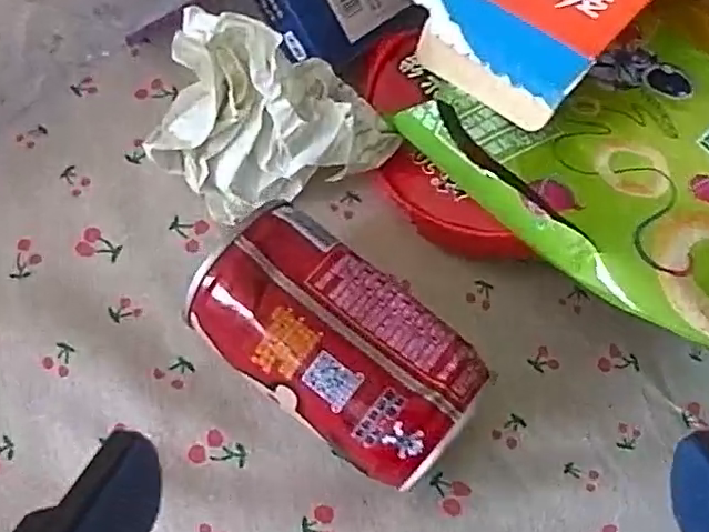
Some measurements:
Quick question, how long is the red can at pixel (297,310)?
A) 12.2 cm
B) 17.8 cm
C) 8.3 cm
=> C)
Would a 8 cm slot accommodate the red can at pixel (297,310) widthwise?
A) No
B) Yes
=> B)
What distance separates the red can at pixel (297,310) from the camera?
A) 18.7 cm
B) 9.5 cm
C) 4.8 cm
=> A)
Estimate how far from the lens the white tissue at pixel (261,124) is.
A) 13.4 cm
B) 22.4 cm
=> B)
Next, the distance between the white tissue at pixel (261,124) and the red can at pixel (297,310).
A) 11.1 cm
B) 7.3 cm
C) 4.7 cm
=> B)
